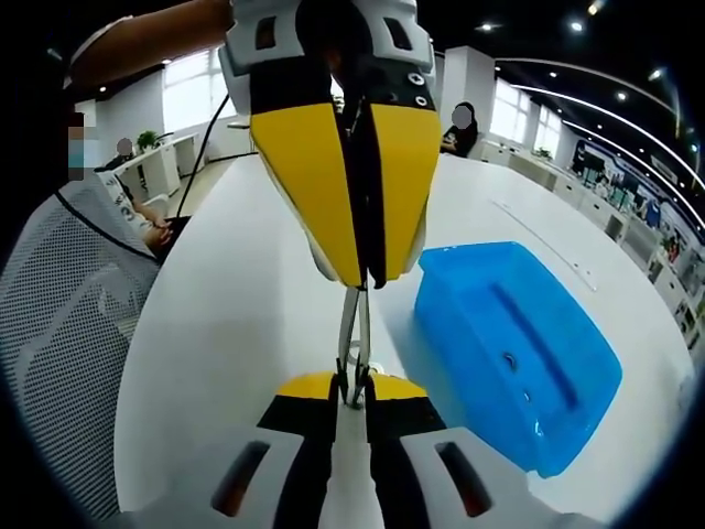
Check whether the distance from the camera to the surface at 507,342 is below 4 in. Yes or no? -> no
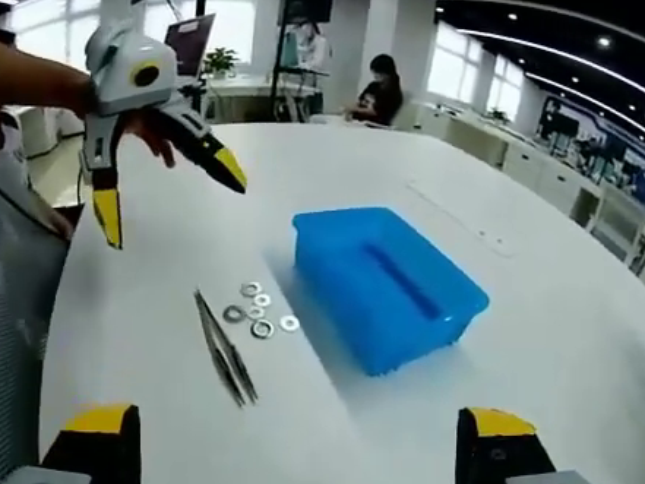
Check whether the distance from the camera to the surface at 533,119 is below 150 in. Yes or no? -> no
